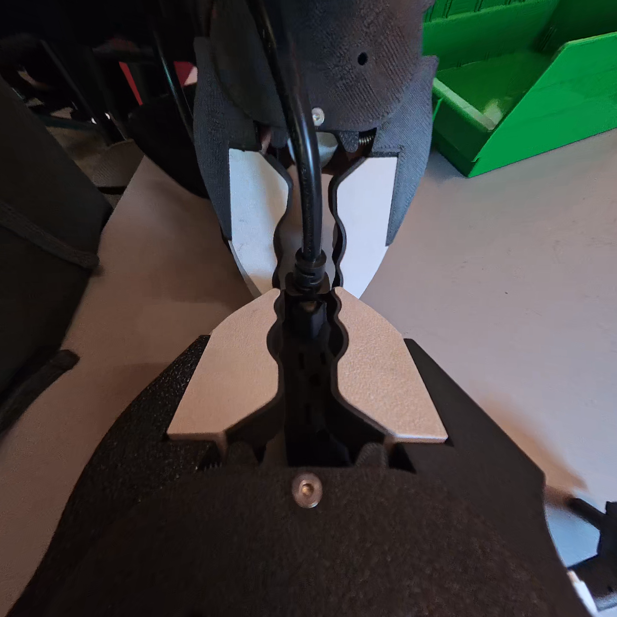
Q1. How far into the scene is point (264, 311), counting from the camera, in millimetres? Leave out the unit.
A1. 108

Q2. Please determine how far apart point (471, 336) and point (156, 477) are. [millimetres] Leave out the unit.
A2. 197

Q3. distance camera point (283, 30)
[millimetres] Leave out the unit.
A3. 75

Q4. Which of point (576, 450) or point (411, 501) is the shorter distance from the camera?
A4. point (411, 501)

